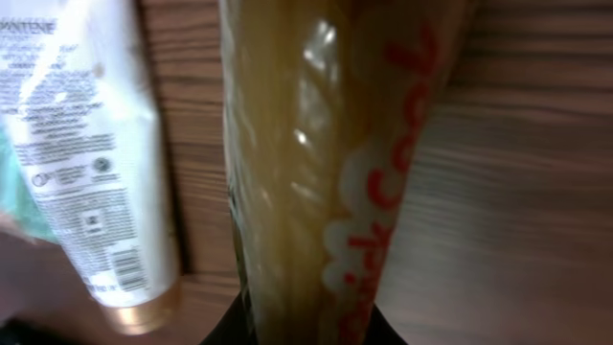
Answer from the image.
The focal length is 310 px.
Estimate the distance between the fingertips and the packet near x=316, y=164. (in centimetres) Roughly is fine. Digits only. 5
